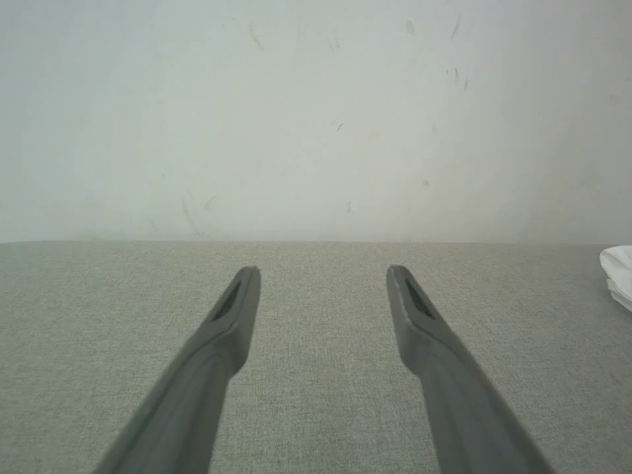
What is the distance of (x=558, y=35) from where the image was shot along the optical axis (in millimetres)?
412

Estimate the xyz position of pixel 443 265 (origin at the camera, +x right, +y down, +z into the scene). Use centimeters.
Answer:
(13.6, 3.1, 33.8)

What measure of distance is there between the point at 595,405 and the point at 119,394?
1.025 feet

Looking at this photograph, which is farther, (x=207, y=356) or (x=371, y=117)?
(x=371, y=117)

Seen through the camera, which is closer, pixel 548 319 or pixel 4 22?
pixel 548 319

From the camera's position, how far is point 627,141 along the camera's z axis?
1.656ft

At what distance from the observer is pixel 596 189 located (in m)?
0.56

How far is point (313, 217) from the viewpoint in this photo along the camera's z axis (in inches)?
21.72

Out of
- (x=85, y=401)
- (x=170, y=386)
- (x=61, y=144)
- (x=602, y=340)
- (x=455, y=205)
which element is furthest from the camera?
(x=455, y=205)

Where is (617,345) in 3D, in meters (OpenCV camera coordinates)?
(0.245, 0.089, 0.242)

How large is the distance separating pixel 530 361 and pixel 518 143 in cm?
40.1

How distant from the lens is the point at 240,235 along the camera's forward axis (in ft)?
1.85

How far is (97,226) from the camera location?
545mm

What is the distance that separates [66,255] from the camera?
1.219 ft

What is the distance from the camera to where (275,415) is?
19.9 centimetres

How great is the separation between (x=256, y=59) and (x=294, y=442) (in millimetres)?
423

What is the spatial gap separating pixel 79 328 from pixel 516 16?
0.60 metres

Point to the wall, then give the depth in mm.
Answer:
(338,118), 462 mm
